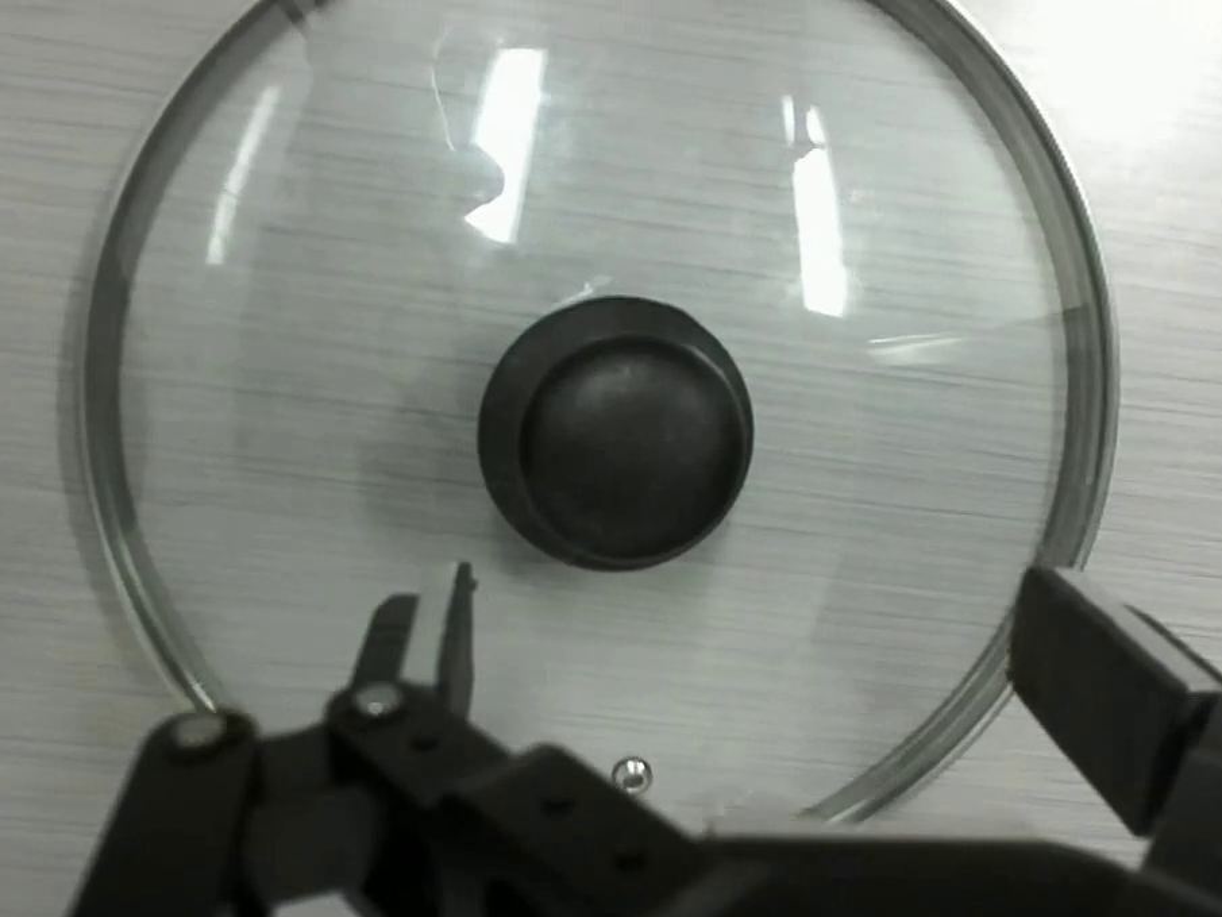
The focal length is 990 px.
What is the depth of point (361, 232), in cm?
23.8
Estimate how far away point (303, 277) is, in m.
0.24
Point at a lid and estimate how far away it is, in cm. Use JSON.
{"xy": [601, 305], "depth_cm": 21.0}
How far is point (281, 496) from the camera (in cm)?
24.7
